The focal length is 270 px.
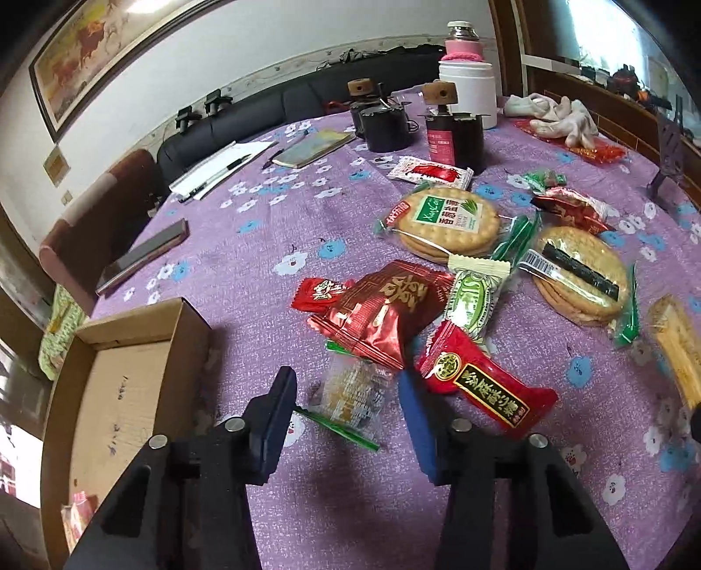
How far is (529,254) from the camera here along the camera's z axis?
13.1 cm

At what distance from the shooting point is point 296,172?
0.316 m

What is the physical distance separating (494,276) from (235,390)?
15.8 centimetres

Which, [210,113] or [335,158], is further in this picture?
[210,113]

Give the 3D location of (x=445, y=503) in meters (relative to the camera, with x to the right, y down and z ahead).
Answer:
(0.042, 0.086, 0.085)

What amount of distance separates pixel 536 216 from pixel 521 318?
0.297 feet

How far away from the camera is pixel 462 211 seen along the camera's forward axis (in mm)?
166

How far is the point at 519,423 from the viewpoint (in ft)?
0.277

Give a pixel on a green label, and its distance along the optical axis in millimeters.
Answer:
[446, 219], 164 millimeters

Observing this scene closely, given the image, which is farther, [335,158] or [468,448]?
[335,158]

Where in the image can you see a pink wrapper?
[78,517]

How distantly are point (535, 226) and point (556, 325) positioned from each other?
0.075 metres

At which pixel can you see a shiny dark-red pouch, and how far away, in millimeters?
(385, 307), 129 millimeters

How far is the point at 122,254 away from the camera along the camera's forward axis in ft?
3.117

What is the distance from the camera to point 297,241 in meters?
0.213

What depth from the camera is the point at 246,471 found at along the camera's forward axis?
0.209 ft

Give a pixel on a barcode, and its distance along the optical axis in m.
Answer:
[536,262], 0.126 m

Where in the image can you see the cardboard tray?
(109, 394)

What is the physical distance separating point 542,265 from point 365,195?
0.531ft

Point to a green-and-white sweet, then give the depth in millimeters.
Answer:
[472, 298], 122 millimeters

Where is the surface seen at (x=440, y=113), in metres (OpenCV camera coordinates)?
(0.088, -0.177, 0.196)

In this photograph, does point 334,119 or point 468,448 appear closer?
point 468,448

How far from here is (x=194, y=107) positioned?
1.067m
